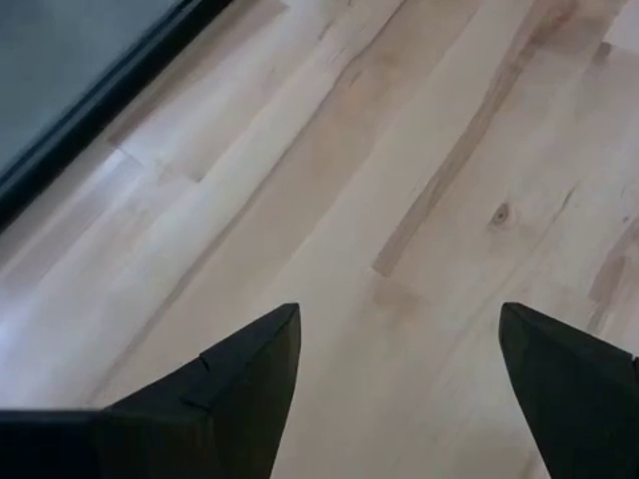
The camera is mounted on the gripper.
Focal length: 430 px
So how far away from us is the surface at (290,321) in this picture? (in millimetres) 96 millimetres.
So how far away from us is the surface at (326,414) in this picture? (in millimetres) 221 millimetres.
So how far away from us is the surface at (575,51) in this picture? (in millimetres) 279 millimetres.
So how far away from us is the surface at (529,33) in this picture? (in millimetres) 293 millimetres.
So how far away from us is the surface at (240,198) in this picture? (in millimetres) 286 millimetres.
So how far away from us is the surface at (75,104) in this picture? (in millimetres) 327 millimetres.
